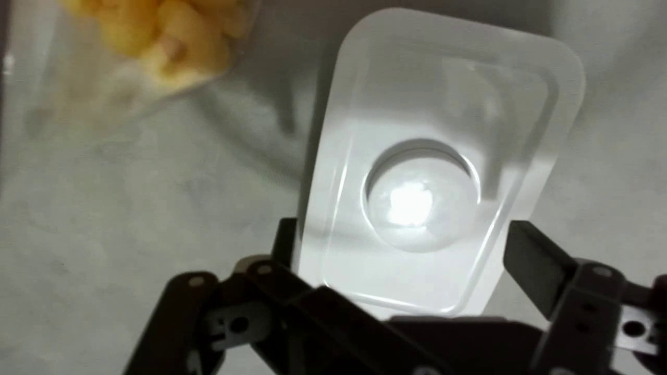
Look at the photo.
**Question:** Could you work out the distance between the spot at (x=443, y=209) and the spot at (x=346, y=95) in centimeters? Digits only.
**Answer:** 6.7

**Question:** The spot at (x=346, y=95) closer than 9 centimeters to the lens? Answer yes or no.
**Answer:** No.

**Question:** quick check: the spot at (x=183, y=151) or the spot at (x=528, y=24) closer to cam?
**Answer:** spot at (x=528, y=24)

